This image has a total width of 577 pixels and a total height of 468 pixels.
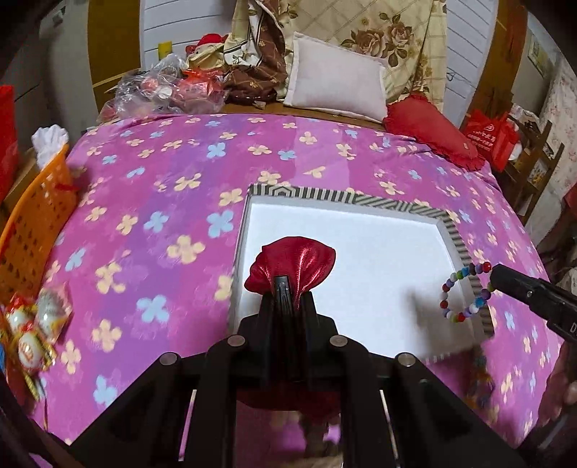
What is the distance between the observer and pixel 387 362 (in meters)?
0.068

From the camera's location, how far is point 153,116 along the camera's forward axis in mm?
474

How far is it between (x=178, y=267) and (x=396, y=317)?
0.857 ft

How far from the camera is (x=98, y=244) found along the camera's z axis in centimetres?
23.3

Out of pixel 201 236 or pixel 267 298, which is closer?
pixel 267 298

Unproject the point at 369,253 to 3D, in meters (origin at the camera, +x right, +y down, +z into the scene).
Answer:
(0.105, 0.016, 0.277)

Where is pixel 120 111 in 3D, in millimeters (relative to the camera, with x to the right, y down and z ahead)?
(-504, -390, 429)

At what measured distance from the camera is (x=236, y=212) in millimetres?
293

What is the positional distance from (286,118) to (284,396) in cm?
58.0

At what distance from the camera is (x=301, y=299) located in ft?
0.357

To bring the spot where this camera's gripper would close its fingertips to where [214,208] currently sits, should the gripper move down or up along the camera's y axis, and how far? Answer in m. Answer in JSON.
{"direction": "up", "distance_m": 0.081}

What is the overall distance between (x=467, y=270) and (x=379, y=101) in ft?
2.601

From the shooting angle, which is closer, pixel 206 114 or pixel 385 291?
pixel 385 291

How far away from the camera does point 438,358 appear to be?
0.197m

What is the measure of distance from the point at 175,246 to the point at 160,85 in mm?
686

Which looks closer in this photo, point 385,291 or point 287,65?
point 385,291

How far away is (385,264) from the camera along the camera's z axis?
270 millimetres

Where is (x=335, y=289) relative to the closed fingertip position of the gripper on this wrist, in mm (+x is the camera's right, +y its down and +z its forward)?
(53, 19, 111)

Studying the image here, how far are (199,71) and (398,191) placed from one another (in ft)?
2.486

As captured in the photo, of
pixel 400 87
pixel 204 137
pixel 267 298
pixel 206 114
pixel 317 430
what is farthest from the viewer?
pixel 400 87

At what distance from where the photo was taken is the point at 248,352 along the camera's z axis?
0.075 m

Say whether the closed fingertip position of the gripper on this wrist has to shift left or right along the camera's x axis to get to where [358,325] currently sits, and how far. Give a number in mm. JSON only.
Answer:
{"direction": "right", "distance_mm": 75}

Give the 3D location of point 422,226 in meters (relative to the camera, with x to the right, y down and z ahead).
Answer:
(0.226, -0.027, 0.326)

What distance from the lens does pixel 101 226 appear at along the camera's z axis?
25.2 centimetres

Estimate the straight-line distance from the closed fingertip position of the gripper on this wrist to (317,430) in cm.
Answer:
13.2

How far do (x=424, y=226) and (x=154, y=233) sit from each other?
41.9cm

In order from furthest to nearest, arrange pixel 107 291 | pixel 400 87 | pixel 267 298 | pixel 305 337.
1. pixel 400 87
2. pixel 107 291
3. pixel 267 298
4. pixel 305 337
